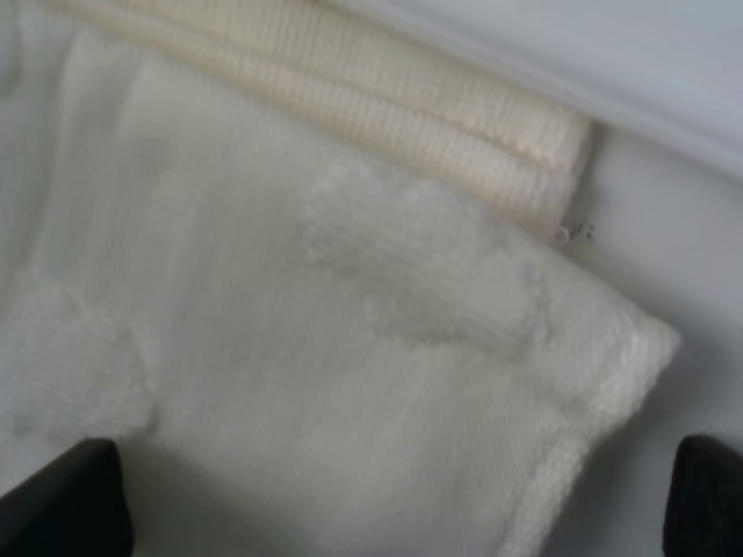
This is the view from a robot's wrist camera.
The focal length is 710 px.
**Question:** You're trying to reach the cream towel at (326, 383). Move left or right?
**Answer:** Left.

